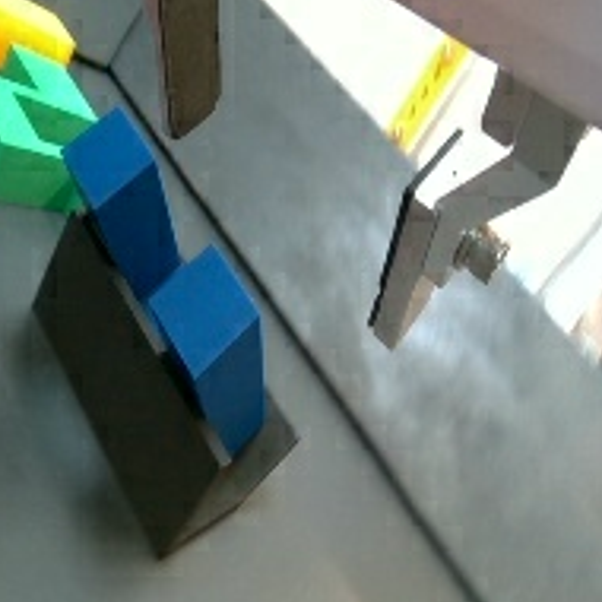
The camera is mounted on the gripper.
camera range to the spot at (217, 410) (cm) = 20
the spot at (318, 495) camera depth (cm) = 32
depth order the spot at (549, 172) vs the spot at (470, 308) - farther = spot at (470, 308)
camera-to-spot at (207, 410) distance (cm) = 19
estimated depth of the spot at (55, 150) (cm) = 29
the spot at (83, 480) distance to camera (cm) = 20
